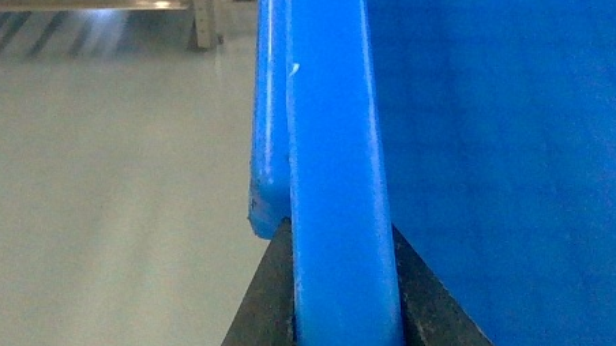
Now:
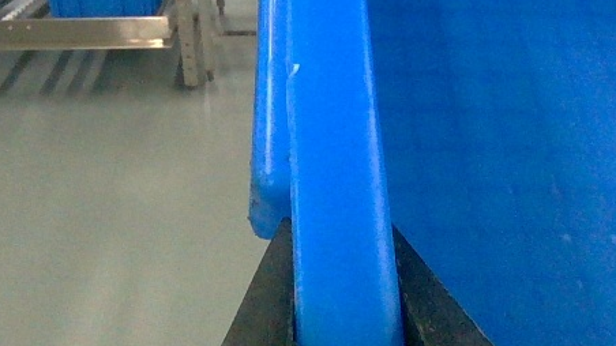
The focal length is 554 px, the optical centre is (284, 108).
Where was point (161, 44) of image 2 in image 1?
[178, 5]
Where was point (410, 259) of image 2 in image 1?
on the gripper
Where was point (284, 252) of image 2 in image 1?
on the gripper
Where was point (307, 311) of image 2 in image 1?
on the gripper
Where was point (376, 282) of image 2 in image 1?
on the gripper
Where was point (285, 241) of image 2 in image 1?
on the gripper
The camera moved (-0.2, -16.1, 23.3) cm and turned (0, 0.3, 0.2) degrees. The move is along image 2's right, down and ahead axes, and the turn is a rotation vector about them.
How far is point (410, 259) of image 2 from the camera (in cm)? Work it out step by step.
Match in image 1: it moves with the camera, so can't triangulate
Depth by eye ≈ 8.4 cm
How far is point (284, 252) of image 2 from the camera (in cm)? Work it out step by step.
Match in image 1: it moves with the camera, so can't triangulate
Depth by eye ≈ 8.7 cm
